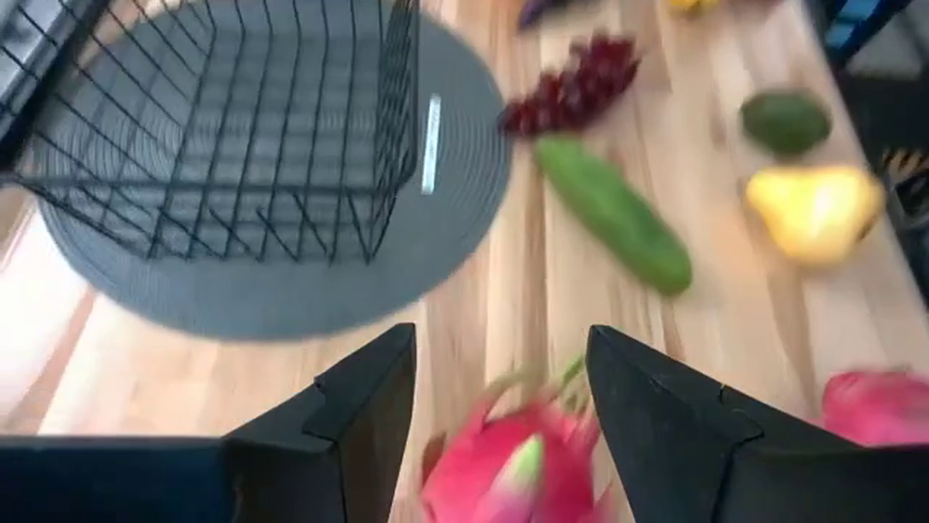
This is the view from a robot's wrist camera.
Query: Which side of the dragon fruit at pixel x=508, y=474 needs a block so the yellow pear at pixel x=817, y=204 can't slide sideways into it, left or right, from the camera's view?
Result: Right
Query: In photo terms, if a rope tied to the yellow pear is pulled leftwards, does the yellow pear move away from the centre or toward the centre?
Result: Toward the centre
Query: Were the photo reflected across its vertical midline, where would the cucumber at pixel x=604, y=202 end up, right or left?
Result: Left
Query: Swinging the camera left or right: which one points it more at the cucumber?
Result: Right
